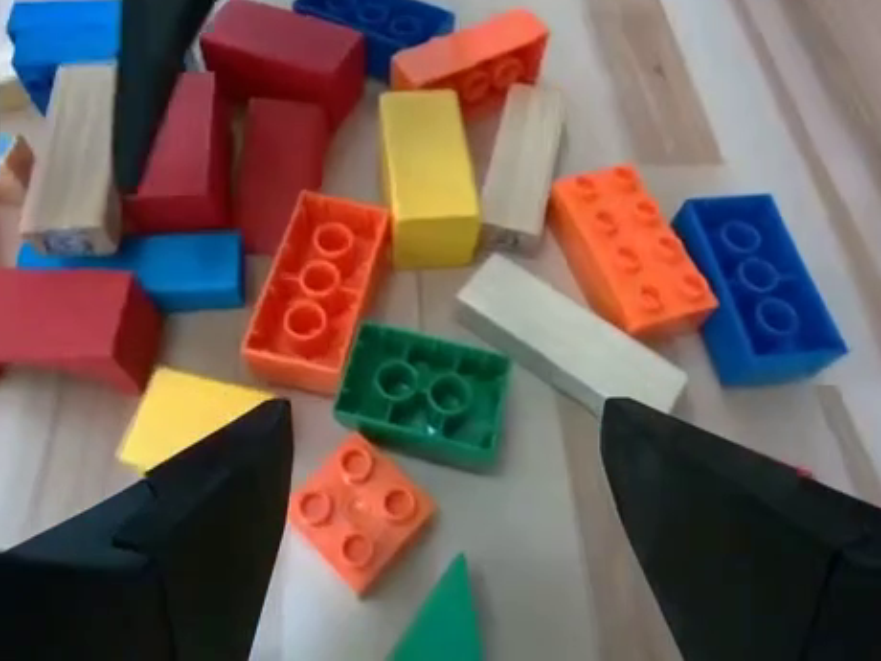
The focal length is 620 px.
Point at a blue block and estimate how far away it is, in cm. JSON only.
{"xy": [772, 336], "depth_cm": 19.6}
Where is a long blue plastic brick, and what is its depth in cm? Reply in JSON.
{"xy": [184, 267], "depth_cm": 21.0}
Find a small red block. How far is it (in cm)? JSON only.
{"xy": [69, 322], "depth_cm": 18.2}
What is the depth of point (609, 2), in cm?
30.9
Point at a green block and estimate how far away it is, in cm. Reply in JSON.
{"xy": [424, 386], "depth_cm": 19.1}
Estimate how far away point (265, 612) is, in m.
0.173
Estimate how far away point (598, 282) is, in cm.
21.3
